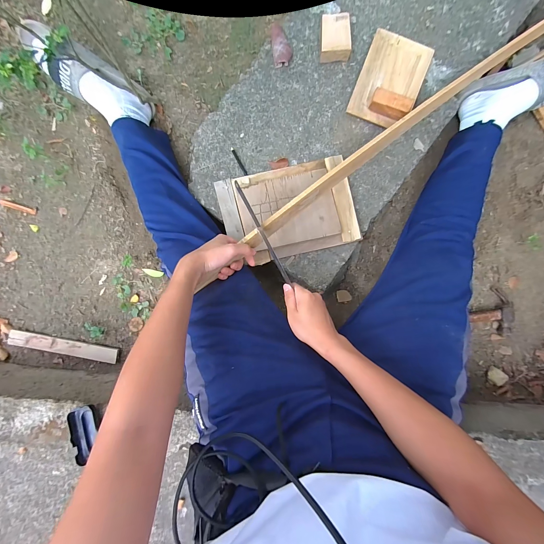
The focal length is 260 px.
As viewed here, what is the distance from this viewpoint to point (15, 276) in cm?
73.6

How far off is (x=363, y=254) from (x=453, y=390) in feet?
1.27

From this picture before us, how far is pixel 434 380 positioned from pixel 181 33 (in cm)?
105.0

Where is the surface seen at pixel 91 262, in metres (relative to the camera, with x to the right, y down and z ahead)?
(-0.501, -0.027, 0.725)

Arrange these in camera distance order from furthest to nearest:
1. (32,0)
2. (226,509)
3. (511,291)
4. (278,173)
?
(32,0) > (511,291) > (278,173) > (226,509)

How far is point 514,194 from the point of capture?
76.4 centimetres

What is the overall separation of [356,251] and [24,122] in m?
1.01

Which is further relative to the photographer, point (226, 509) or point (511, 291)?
point (511, 291)

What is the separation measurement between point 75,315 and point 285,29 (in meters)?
0.94

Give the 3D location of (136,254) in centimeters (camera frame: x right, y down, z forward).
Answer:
(-37.3, -4.8, 71.9)

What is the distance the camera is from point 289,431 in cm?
35.5

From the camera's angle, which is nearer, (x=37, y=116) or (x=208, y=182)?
(x=208, y=182)

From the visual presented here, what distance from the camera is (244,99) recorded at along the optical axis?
25.61 inches

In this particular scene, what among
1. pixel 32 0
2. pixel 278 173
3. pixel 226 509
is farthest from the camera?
pixel 32 0

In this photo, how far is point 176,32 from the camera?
737 mm

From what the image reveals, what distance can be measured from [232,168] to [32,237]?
0.60 metres

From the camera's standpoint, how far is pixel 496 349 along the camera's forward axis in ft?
2.28

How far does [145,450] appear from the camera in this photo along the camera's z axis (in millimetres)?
265

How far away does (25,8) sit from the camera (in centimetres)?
76.4

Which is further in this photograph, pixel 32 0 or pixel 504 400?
pixel 32 0

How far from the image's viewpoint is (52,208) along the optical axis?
0.73 m

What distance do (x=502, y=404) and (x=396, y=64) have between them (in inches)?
36.43

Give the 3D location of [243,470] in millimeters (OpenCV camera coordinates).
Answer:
(-38, 269, 345)
